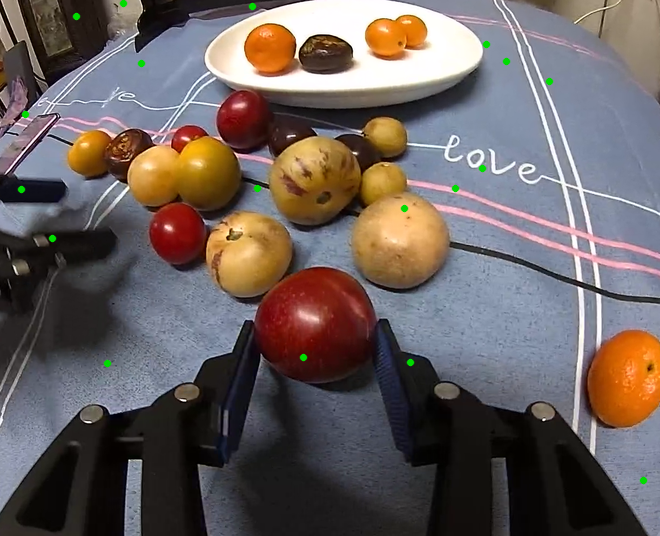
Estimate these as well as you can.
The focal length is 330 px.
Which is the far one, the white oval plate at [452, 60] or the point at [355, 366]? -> the white oval plate at [452, 60]
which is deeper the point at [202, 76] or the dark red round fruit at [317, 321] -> the point at [202, 76]
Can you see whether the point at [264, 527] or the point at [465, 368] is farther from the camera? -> the point at [465, 368]
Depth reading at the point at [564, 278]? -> 14.0 cm
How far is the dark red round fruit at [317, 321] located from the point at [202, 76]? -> 29.2 cm
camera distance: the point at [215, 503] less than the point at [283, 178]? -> yes
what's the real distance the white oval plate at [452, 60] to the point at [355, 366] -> 27.4 cm
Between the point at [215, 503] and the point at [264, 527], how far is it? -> 2.2 cm
